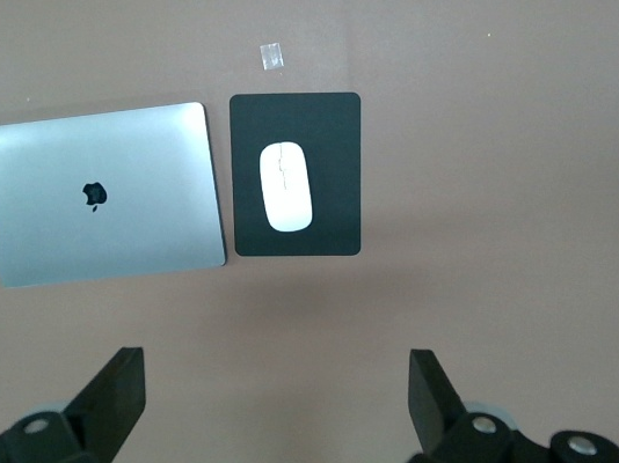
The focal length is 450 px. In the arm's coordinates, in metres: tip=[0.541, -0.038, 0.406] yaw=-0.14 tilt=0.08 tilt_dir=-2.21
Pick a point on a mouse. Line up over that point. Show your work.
Mouse: at (283, 168)
Where the gripper would land: (311, 187)
Offset right in the picture ≈ -0.033 m
Offset up in the picture ≈ 0.027 m
Picture right, in the arm's axes = (cos(yaw), sin(yaw)) = (cos(-0.14), sin(-0.14)) = (0.990, -0.140)
Picture up, in the arm's axes = (-sin(yaw), cos(yaw)) = (0.140, 0.990)
Move = offset right × picture right + offset up × picture up = -0.033 × (0.990, -0.140) + 0.027 × (0.140, 0.990) = (-0.029, 0.031) m
Goal = tip + move = (0.541, -0.038) + (-0.029, 0.031) = (0.512, -0.007) m
Distance to move = √((-0.029)² + 0.031²) = 0.042 m
Lined up to begin with (within 0.02 m)? 0.042 ≥ 0.02, so no
